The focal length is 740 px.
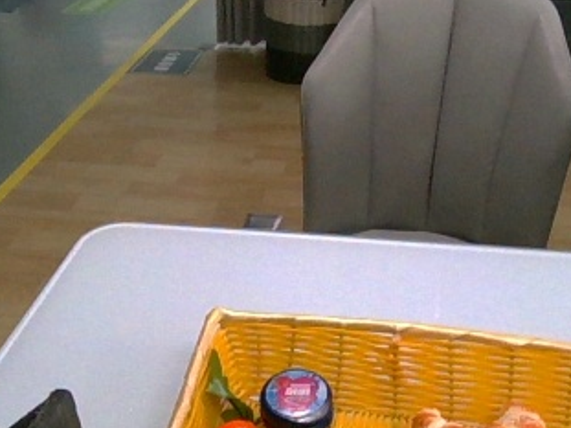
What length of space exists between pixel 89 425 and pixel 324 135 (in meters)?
0.606

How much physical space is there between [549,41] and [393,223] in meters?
0.352

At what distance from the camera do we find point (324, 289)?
75.8 cm

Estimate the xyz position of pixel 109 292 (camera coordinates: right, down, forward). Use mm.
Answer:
(-181, 82, 752)

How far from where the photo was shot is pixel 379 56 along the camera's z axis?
1.071m

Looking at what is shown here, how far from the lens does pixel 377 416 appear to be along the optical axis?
565 mm

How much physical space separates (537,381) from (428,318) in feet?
0.534

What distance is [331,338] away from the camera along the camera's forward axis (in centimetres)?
56.5

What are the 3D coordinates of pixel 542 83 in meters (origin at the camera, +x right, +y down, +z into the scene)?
(0.347, -0.175, 0.995)

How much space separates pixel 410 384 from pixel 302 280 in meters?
0.235

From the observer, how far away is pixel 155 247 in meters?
0.834

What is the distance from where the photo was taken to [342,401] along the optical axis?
570mm

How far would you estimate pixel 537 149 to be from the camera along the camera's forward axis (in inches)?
39.93

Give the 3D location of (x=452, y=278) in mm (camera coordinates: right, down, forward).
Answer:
(178, 69, 777)

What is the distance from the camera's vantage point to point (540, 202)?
3.396ft

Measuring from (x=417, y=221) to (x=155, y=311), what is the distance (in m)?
0.552

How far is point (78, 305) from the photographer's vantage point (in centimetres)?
73.3

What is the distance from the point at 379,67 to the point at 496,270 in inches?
15.94
